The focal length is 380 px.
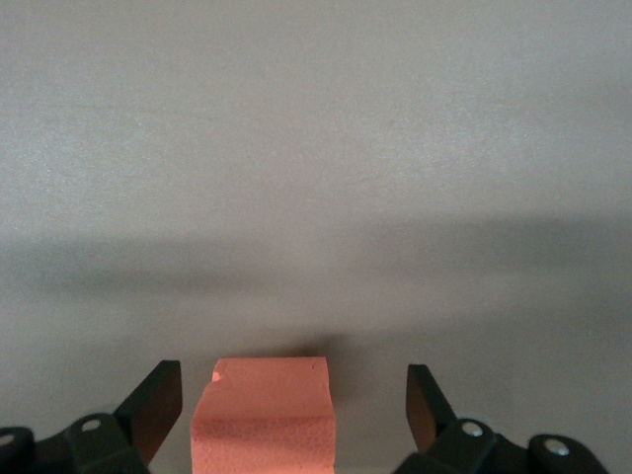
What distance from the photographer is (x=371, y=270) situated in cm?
20.4

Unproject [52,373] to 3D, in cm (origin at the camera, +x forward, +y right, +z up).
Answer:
(19.9, -14.0, -6.9)

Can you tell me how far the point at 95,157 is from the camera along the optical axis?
0.189 m

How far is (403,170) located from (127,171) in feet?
0.460

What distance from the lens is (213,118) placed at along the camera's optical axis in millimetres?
191

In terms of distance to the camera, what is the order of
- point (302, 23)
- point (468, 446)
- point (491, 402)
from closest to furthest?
point (468, 446) → point (302, 23) → point (491, 402)

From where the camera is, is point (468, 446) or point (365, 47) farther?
point (365, 47)

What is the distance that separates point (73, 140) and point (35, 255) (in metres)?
0.061

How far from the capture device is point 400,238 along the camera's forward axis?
0.203 metres

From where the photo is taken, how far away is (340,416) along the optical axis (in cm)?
21.1

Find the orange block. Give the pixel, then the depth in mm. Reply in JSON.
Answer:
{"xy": [264, 415], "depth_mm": 148}

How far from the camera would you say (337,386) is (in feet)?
0.685

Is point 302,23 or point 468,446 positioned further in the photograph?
point 302,23

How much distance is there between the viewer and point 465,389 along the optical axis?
0.701 feet

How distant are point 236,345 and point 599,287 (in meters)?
0.205

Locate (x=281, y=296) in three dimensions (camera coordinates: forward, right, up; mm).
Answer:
(202, -20, -29)

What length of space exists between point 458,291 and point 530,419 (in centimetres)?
8.8

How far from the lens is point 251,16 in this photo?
0.615 feet
